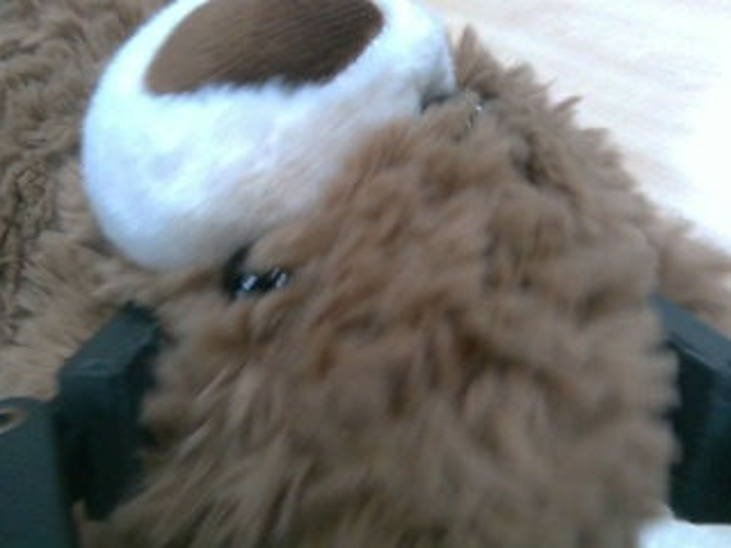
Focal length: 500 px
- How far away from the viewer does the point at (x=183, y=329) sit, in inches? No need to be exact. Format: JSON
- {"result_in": 3}
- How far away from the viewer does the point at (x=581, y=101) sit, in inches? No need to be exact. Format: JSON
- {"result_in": 9}
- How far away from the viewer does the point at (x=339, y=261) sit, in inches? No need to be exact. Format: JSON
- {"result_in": 3}
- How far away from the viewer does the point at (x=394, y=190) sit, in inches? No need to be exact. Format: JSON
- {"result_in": 3}
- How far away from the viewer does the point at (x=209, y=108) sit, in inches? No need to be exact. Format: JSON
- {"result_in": 3}
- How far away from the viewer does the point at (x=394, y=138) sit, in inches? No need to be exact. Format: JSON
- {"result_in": 3}
